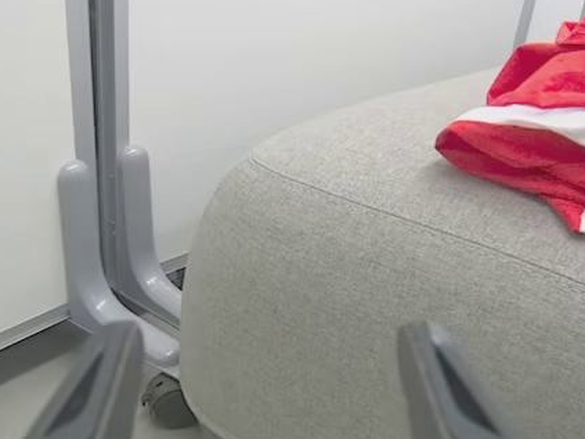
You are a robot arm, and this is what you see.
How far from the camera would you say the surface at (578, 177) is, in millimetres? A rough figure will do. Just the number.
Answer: 365
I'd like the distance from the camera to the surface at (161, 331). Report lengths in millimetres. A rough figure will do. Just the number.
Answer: 721
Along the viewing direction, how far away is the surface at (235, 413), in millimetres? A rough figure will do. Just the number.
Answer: 502
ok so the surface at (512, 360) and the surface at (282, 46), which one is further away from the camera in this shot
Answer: surface at (282, 46)
